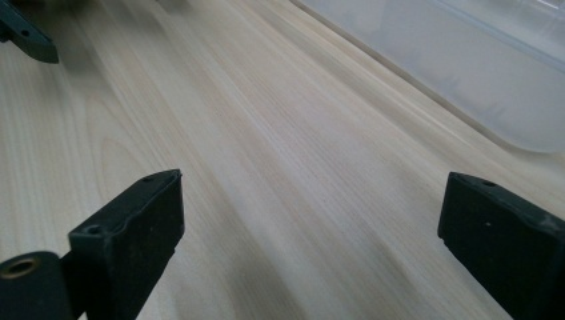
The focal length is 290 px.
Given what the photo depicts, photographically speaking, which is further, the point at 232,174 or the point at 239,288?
the point at 232,174

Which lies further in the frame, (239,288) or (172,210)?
(239,288)

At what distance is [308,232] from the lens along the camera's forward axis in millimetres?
125

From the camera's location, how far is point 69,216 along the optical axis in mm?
134

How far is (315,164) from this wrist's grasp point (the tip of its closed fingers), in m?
0.032

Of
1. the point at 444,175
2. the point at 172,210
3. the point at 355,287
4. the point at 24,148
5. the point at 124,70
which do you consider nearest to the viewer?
the point at 172,210

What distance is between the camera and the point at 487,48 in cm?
11.9

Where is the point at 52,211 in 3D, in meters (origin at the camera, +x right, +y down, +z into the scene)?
(-0.109, 0.024, 0.136)

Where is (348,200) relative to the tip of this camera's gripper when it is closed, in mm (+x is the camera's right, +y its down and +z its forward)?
(21, 12, 20)

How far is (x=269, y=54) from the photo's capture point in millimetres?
191

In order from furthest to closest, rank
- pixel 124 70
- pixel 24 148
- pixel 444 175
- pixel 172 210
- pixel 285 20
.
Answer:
pixel 285 20 > pixel 124 70 > pixel 24 148 > pixel 444 175 > pixel 172 210

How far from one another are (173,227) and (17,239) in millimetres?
100

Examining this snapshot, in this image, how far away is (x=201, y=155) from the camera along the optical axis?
0.150 m

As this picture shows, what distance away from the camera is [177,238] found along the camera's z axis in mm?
88

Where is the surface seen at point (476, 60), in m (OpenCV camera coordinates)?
(0.085, -0.044, 0.127)

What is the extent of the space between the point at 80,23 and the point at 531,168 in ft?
1.015

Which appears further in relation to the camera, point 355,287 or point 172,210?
point 355,287

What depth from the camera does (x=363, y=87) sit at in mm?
171

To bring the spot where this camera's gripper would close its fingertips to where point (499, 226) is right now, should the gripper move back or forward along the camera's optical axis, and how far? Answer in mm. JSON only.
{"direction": "back", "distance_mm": 42}

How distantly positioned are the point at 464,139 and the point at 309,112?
0.081 meters

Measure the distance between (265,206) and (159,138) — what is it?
7.2cm

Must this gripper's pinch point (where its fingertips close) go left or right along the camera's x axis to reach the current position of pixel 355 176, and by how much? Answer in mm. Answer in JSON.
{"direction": "right", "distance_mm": 26}

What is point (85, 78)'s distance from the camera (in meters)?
0.188

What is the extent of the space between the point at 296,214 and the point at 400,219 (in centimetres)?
4.6

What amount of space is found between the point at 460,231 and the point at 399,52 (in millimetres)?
115

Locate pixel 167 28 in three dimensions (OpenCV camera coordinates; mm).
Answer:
(-85, -98, 214)

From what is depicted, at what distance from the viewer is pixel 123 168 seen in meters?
0.148
